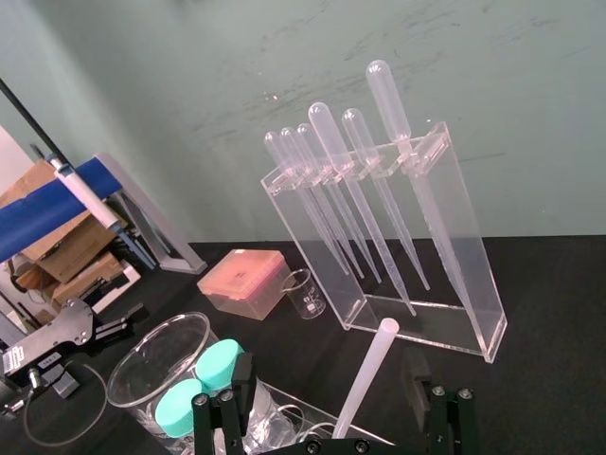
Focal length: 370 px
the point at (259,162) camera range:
40.2 in
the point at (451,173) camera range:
9.8 in
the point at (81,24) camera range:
42.7 in
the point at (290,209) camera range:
13.5 in
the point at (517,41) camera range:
20.2 in
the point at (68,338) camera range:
16.2 in
